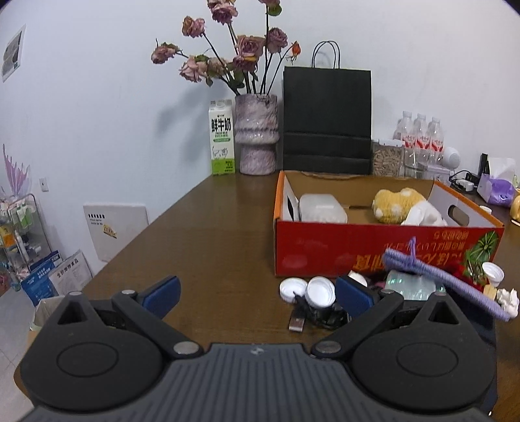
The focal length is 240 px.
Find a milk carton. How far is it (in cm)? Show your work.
Location: (223, 138)
Endpoints: (210, 137), (233, 136)
Span in pixels = √((233 - 210)² + (137 - 136)²) = 23 px
Physical span ≈ 7.0 cm
Distance from the camera = focal length · physical span / span in pixels = 240 · 7.0 / 23 = 73.0 cm
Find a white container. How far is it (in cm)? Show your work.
Location: (322, 208)
Endpoints: (298, 207), (343, 209)
Span in pixels = √((343 - 298)² + (209 - 207)²) = 45 px
Physical span ≈ 6.9 cm
Distance from the camera = focal length · physical span / span in pixels = 240 · 6.9 / 45 = 36.8 cm
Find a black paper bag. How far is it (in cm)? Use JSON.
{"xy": [327, 120], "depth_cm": 62.7}
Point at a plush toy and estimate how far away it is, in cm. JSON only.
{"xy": [403, 208], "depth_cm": 35.5}
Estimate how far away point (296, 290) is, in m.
0.238
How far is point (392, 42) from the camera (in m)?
0.567
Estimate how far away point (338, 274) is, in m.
0.258
